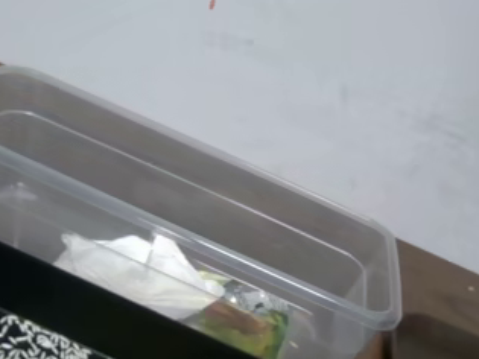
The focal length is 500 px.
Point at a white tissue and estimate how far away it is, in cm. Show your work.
Location: (143, 271)
Edge pixels: (70, 233), (216, 299)
Apparent size = √((216 - 70)² + (299 - 233)²) = 160 px
Physical size ≈ 9.7 cm
Distance = focal length · physical size / apparent size = 500 · 9.7 / 160 = 30.3 cm
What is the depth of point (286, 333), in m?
0.309
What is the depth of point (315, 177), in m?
0.606
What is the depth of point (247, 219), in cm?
40.3
